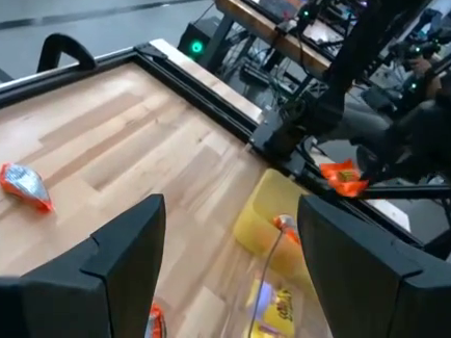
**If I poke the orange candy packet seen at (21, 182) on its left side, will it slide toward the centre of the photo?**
Yes

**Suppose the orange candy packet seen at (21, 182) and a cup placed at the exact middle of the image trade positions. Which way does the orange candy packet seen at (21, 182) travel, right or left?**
Right

